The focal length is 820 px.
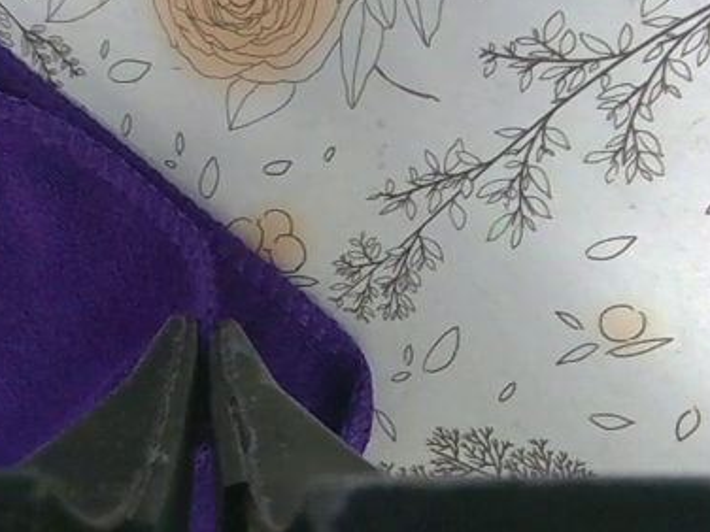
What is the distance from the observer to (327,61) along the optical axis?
15.2cm

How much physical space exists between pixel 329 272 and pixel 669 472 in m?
0.071

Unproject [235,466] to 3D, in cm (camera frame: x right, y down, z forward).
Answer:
(-1.2, 2.0, 8.3)

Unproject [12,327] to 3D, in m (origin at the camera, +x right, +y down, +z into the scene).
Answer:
(-0.077, 0.014, 0.174)

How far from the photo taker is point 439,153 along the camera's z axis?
0.500 ft

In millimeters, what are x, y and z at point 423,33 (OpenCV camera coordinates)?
(11, -41, 146)

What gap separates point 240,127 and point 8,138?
0.050 meters

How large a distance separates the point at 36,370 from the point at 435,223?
0.094m

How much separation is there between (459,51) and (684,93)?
36 mm

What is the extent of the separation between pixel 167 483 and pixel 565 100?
3.89 inches

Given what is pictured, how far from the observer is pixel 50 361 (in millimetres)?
175

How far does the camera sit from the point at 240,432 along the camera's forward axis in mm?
91

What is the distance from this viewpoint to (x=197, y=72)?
0.158 m

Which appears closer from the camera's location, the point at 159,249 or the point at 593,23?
the point at 593,23

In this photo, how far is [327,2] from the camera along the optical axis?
0.487 feet

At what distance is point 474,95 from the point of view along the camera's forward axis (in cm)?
14.8

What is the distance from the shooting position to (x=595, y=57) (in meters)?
0.141

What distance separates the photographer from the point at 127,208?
0.529ft

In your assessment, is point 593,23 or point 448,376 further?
point 448,376

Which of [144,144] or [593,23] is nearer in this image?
[593,23]

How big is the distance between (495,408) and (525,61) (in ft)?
0.215
